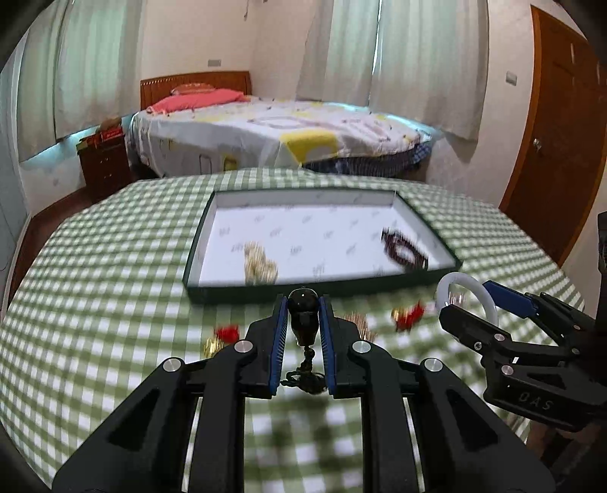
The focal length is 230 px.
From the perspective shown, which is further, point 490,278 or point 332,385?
point 490,278

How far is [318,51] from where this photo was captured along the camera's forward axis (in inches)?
62.43

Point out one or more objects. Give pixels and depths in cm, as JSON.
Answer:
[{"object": "tray", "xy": [194, 266], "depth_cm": 23.7}]

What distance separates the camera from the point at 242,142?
2.097 feet

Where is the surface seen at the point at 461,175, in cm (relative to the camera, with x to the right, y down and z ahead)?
(119.2, -52.7, 142.2)

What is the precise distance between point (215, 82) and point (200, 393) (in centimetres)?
289.3

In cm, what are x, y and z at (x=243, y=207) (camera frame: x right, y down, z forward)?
(-10.1, -6.3, 38.3)

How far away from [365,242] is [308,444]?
26.8 cm

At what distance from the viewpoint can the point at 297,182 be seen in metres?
0.468

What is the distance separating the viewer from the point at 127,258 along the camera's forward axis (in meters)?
0.261

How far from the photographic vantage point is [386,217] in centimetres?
39.6

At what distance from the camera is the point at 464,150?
1327 millimetres

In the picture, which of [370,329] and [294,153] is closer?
[370,329]

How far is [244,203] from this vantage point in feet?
1.249

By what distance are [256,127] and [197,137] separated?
13.09 inches

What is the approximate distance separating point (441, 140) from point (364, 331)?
1.780m

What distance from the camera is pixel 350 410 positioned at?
5.94 inches

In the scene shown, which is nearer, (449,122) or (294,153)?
(294,153)
